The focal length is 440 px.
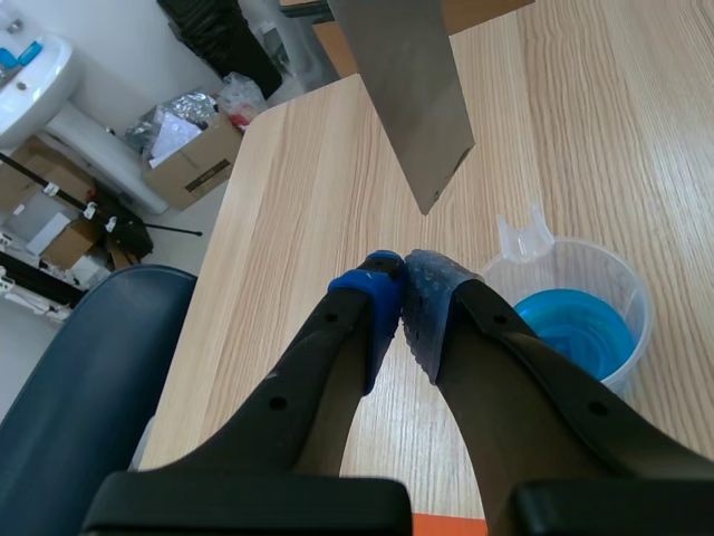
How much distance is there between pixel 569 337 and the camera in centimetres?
28.9

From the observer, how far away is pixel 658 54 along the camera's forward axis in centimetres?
38.5

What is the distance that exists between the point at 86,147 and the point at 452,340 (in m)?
2.26

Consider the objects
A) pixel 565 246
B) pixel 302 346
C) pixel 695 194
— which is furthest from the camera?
pixel 695 194

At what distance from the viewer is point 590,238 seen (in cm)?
33.0

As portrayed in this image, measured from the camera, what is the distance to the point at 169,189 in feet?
6.58

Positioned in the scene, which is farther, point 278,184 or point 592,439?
point 278,184

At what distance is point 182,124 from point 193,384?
6.008 ft

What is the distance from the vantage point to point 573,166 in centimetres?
36.8

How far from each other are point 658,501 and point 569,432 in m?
0.02

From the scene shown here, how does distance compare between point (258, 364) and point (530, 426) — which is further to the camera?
point (258, 364)

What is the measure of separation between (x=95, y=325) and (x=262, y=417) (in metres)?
0.52

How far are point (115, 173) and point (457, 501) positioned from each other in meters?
2.18

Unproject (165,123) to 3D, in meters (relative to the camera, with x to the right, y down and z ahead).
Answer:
(-0.894, -0.700, 1.997)

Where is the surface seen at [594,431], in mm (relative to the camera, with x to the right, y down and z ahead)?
(33, 22, 62)

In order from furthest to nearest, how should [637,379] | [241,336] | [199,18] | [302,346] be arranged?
1. [199,18]
2. [241,336]
3. [637,379]
4. [302,346]

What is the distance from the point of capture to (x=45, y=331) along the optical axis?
1.54 m

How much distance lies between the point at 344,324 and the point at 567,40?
1.590 feet

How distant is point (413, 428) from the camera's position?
322 millimetres

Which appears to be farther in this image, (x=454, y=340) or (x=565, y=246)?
(x=565, y=246)

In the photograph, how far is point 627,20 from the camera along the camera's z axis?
421 millimetres

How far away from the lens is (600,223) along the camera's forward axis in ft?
1.09

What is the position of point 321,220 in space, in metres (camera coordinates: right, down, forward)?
(-0.043, -0.061, 0.483)
